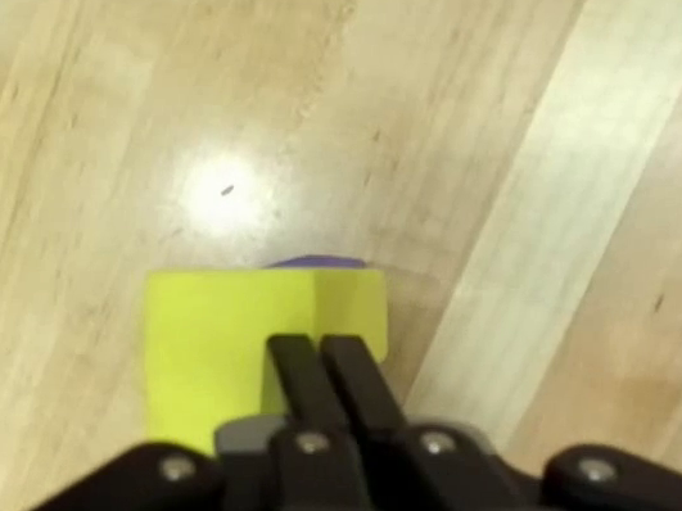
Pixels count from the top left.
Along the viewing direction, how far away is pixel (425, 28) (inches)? Approximately 9.9 in.
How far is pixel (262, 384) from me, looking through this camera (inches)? Close to 7.0 in.
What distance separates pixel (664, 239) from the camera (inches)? Roughly 9.0 in from the viewpoint.
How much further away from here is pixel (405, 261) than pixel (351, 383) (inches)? 4.0 in behind.
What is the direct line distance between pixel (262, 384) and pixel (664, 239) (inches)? 4.1 in
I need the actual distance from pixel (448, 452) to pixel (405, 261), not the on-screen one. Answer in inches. Best guess: 4.9 in.
